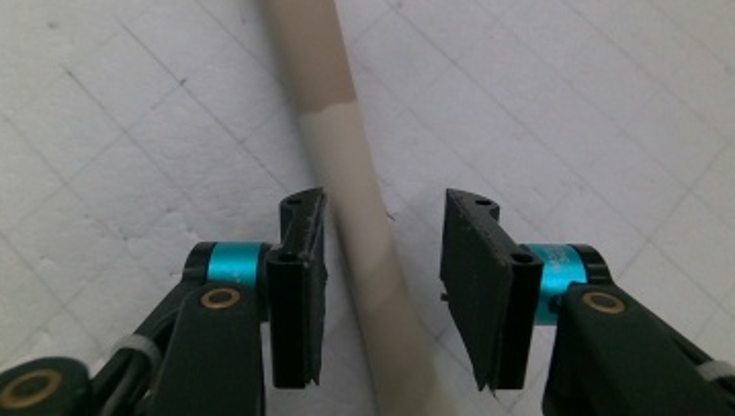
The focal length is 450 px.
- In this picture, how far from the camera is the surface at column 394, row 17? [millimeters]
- 128 mm
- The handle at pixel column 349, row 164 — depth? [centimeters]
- 12 cm
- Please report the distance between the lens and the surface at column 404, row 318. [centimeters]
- 11 cm
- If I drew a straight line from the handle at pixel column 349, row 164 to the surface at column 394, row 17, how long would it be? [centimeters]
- 5 cm
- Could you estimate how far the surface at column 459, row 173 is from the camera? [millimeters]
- 121 mm
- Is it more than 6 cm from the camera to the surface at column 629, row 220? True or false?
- True
